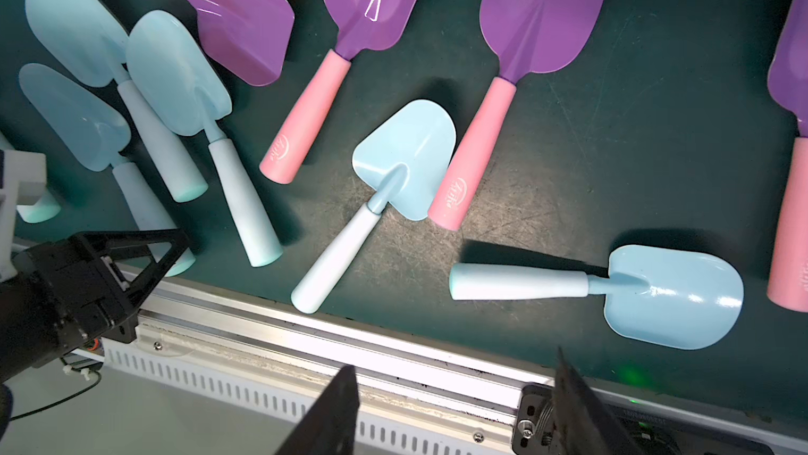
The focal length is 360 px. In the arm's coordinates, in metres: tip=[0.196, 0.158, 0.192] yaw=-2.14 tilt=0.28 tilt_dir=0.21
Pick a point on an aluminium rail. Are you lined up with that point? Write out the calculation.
Aluminium rail: pixel (270, 323)
Going straight down, the gripper lands at: (499, 193)
Error right in the image ≈ -0.221 m
Error up in the image ≈ -0.140 m
Image right, in the arm's axes = (cos(yaw), sin(yaw)) = (cos(-2.14), sin(-2.14)) = (-0.539, -0.842)
Image up, in the arm's axes = (-sin(yaw), cos(yaw)) = (0.842, -0.539)
Move = error right × image right + error up × image up = -0.221 × (-0.539, -0.842) + (-0.140) × (0.842, -0.539) = (0.001, 0.262) m
Target = tip + move = (0.196, 0.158) + (0.001, 0.262) = (0.197, 0.420) m
Length of the move = √(0.001² + 0.262²) = 0.262 m
Lined up (within 0.02 m)? 0.262 ≥ 0.02, so no
